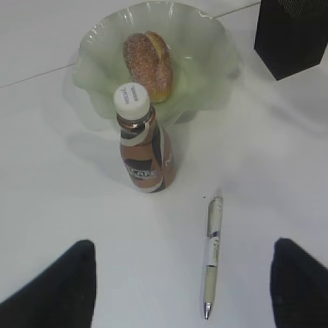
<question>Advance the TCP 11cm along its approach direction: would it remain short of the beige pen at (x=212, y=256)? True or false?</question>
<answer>True.</answer>
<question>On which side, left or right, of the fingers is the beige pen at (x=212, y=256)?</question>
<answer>Right.</answer>
